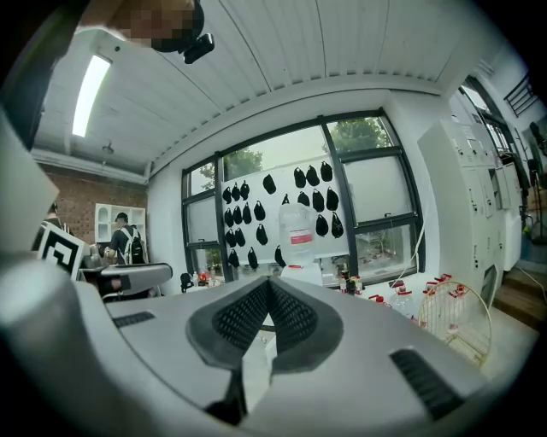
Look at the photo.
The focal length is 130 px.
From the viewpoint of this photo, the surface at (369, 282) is 1.2 meters away.
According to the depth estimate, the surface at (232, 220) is 1.8 meters from the camera.
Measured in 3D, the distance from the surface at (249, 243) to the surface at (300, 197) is 0.9 meters.
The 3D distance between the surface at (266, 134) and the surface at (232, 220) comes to 1.4 meters.
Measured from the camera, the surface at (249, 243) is 1.7 meters away.
